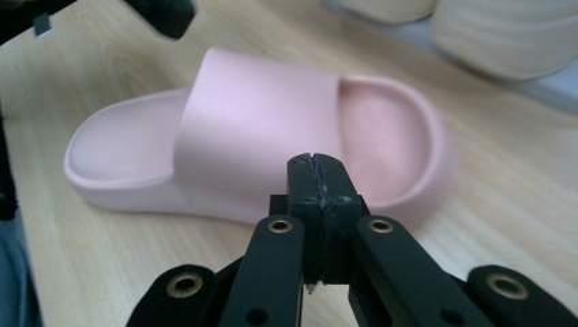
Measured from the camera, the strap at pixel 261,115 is 146 mm away.
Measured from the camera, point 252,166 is 145 mm away.
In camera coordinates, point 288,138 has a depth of 140 mm.
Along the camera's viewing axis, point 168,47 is 300 mm out.
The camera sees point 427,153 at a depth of 152 mm.
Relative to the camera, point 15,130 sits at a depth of 286 mm.
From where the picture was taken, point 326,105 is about 153 mm away.
